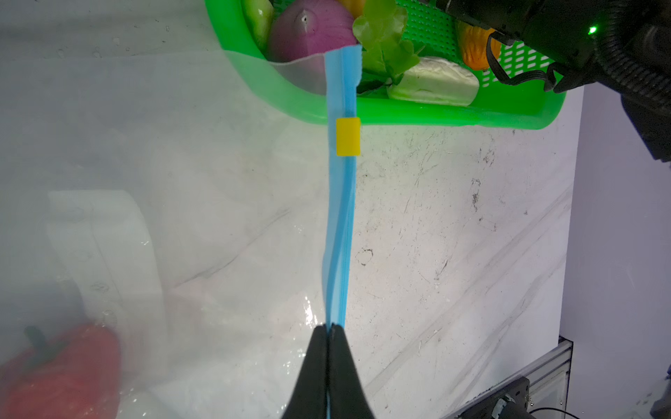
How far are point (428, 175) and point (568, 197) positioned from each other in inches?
17.09

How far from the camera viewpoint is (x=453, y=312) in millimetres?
367

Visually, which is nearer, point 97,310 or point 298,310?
point 97,310

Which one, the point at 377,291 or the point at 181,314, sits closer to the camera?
the point at 181,314

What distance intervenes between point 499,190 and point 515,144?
0.083m

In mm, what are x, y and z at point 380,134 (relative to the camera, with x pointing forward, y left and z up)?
(278, -59, 78)

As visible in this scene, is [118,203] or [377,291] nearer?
[118,203]

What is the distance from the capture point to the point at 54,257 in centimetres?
16.4

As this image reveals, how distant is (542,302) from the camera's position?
0.498 meters

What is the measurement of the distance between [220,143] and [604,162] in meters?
0.743

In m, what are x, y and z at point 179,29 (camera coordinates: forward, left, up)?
(0.184, 0.117, 0.129)

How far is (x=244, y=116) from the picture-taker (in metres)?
0.211

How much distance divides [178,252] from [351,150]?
182 millimetres

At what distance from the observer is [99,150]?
0.170 metres

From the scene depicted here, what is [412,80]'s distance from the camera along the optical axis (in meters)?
0.232

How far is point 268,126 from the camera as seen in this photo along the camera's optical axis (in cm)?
22.0

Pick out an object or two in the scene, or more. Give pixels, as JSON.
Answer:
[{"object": "yellow slider", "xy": [348, 136]}]

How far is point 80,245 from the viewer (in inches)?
6.66
